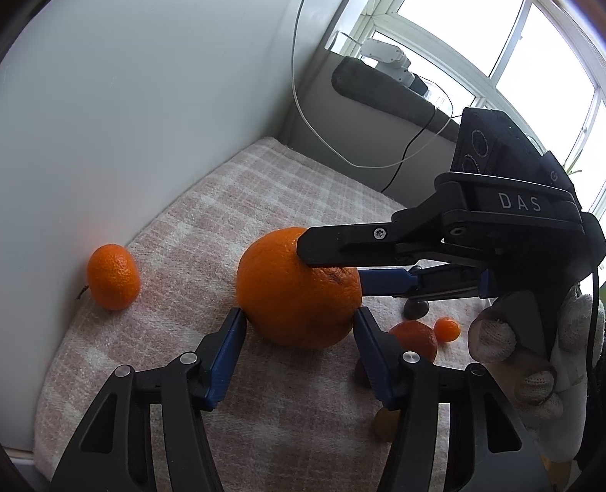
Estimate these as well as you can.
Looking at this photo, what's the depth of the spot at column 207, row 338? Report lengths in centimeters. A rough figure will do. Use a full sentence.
The z-distance from the camera to the spot at column 207, row 338 is 9 centimeters.
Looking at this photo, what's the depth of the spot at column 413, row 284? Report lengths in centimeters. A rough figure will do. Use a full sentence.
The z-distance from the camera to the spot at column 413, row 284 is 15 centimeters.
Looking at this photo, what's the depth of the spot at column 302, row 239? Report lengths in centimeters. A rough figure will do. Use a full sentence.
The z-distance from the camera to the spot at column 302, row 239 is 11 centimeters.
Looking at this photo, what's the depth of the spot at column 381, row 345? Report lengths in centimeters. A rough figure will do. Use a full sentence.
The z-distance from the camera to the spot at column 381, row 345 is 8 centimeters.
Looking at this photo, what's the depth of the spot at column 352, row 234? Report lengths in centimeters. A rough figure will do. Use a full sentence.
The z-distance from the camera to the spot at column 352, row 234 is 9 centimeters.
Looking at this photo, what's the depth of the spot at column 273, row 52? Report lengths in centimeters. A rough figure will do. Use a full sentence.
The z-distance from the camera to the spot at column 273, row 52 is 20 centimeters.
